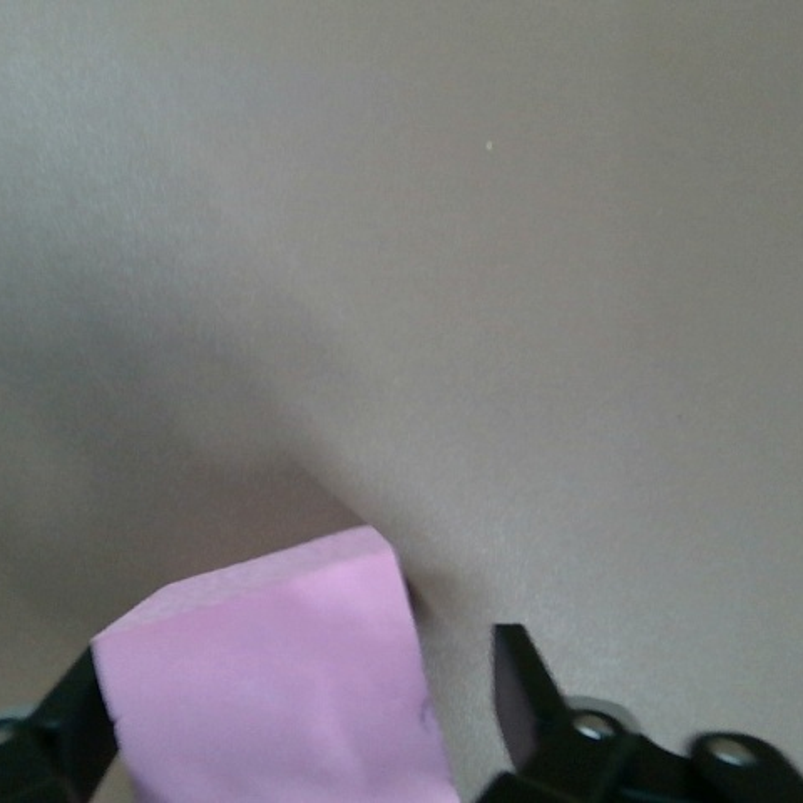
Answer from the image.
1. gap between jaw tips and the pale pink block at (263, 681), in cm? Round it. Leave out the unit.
5
